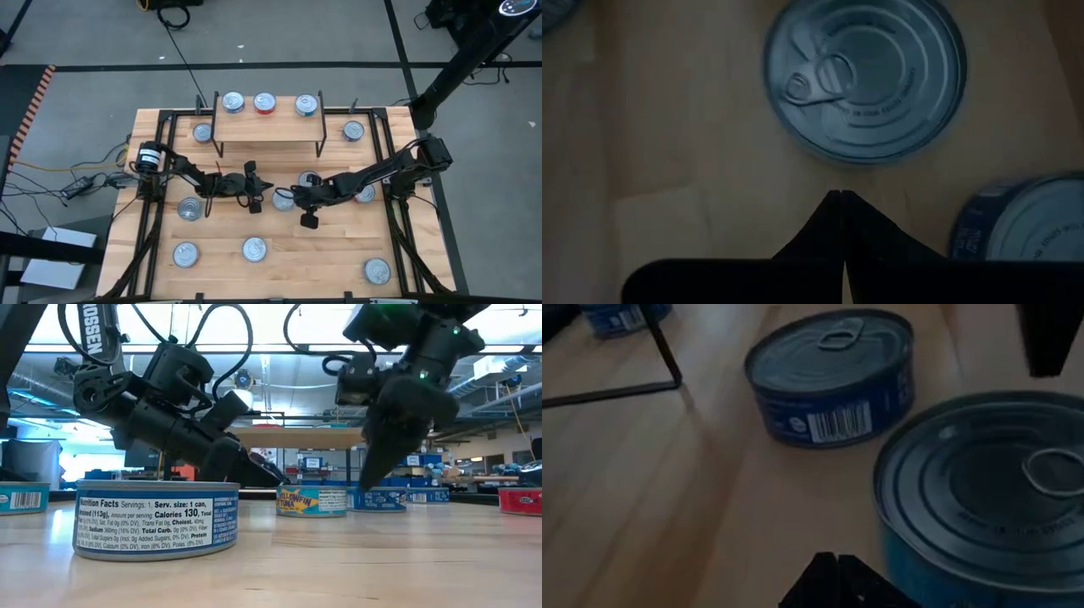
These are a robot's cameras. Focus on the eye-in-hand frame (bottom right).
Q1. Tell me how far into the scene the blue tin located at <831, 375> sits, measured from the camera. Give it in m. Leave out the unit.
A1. 0.192

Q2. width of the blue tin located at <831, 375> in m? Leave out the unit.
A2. 0.076

